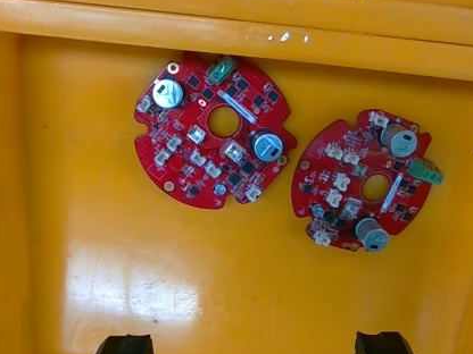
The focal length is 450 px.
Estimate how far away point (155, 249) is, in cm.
29.3
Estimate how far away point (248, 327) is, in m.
0.311
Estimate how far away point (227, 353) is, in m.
0.317
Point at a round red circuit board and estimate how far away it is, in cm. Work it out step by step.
Position in the image: (180, 150)
Edge pixels: (153, 82), (272, 180)
Span in the image = sqrt((272 - 153)**2 + (180 - 82)**2) = 154 px
Physical span ~ 9.1 cm
Distance = focal length * physical span / span in the image = 450 * 9.1 / 154 = 26.6 cm
